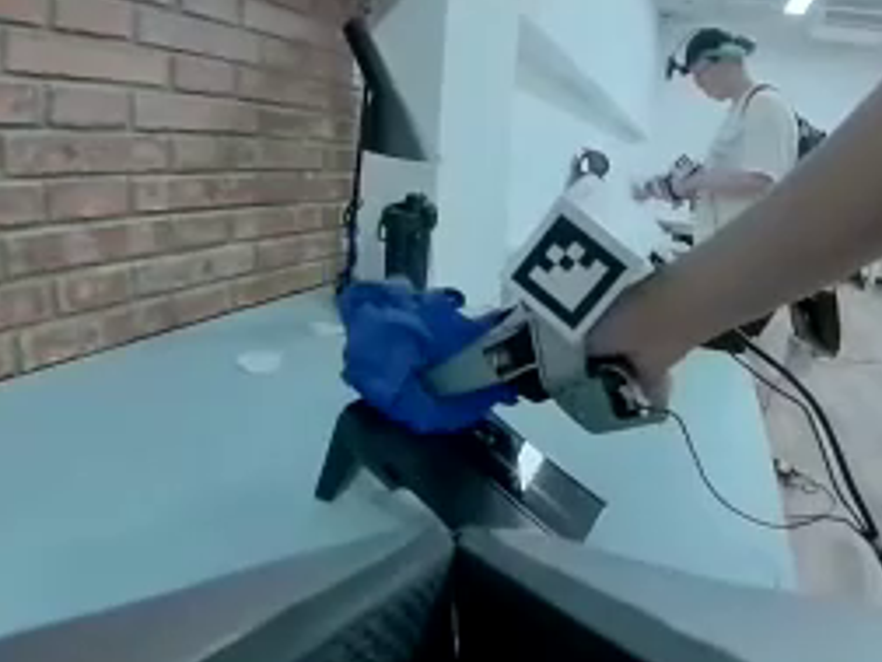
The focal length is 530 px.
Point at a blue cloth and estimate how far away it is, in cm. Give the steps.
Pixel: (404, 331)
Opposite edges: (428, 292), (428, 432)
Size in the image = 432 - 292 = 140 px
Physical size: about 10.9 cm
Depth = focal length * physical size / size in the image = 530 * 10.9 / 140 = 41.3 cm
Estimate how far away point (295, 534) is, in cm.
36.5
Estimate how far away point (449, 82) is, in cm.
106.0
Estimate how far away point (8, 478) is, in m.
0.36
